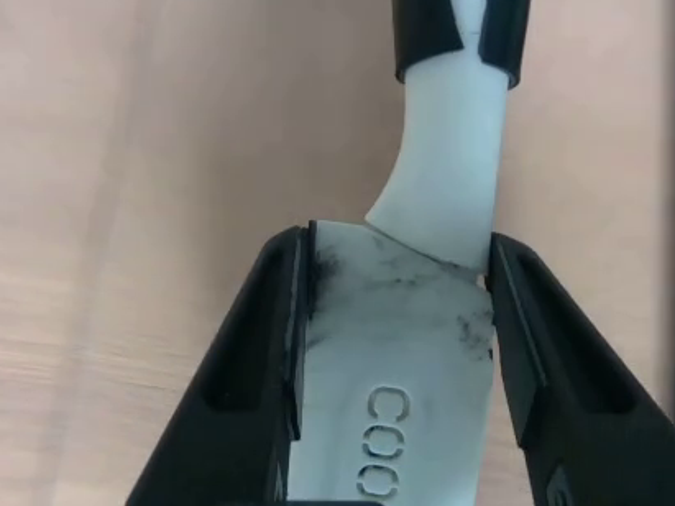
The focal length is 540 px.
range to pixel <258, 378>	3.5in.
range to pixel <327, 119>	8.2in.
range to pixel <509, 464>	7.1in.
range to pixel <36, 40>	8.3in.
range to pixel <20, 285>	7.6in.
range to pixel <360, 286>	4.7in.
